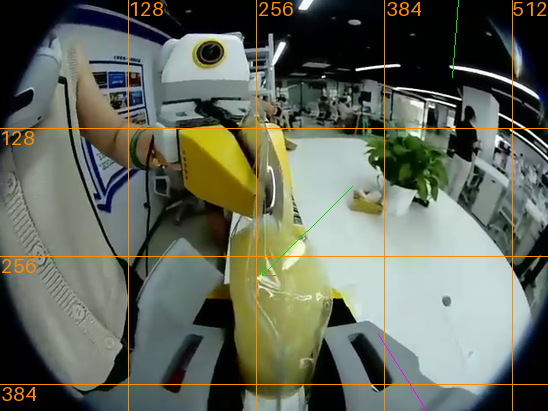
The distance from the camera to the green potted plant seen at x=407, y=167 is 47.3 centimeters.
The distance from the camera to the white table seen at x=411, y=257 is 44.1 centimeters.
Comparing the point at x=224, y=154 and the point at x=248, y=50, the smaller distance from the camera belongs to the point at x=224, y=154.
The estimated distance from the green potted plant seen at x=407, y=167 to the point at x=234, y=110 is 58.5 centimeters.
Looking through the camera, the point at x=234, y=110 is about 12.2 centimeters away.
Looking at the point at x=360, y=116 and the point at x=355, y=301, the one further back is the point at x=360, y=116.
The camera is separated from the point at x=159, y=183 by 161.8 centimeters.
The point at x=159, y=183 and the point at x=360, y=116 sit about 560.0 centimeters from each other.
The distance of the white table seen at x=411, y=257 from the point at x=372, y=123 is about 579.2 centimeters.
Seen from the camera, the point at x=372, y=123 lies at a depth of 481.7 centimeters.
